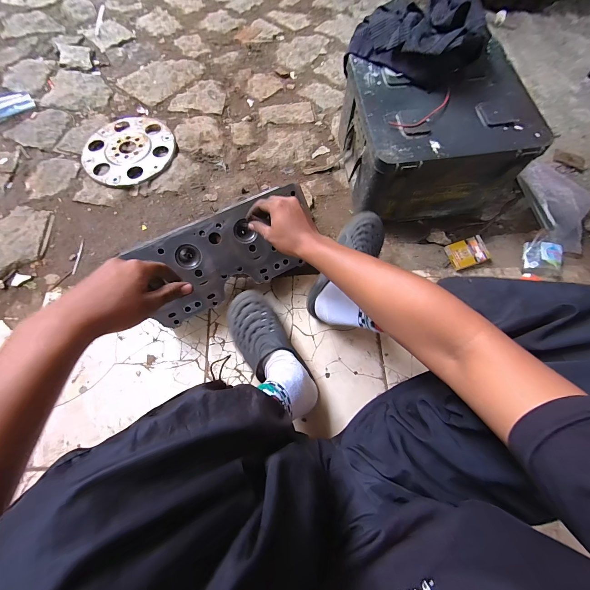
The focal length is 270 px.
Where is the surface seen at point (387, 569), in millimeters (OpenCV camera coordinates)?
(98, 290, 286)

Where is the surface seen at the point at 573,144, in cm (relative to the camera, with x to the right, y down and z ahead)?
(88.9, -48.0, 86.2)

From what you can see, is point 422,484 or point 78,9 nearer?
point 422,484

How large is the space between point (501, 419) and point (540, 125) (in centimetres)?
64.9

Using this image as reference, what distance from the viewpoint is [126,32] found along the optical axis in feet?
3.321

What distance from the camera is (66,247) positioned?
711 mm

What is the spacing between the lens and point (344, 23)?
1.069 metres

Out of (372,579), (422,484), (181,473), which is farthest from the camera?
(422,484)

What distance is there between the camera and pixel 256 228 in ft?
1.595

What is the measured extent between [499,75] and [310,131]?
484mm

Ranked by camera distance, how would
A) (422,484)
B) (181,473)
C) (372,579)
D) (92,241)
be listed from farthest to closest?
1. (92,241)
2. (422,484)
3. (372,579)
4. (181,473)

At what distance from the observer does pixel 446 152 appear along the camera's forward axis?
550 mm

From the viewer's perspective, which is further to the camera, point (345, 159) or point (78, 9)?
point (78, 9)

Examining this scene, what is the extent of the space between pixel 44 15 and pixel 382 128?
52.45 inches

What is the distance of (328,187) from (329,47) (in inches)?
25.67

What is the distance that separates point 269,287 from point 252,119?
1.944 ft

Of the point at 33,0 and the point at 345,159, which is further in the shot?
the point at 33,0

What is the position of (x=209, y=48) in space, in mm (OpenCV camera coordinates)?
(-317, -915, 1006)

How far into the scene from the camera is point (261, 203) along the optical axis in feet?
1.550

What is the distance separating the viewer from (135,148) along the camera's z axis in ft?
2.607

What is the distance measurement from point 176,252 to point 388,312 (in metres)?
0.429

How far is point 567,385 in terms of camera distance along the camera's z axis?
228 mm

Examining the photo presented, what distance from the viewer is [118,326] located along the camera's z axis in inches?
11.15
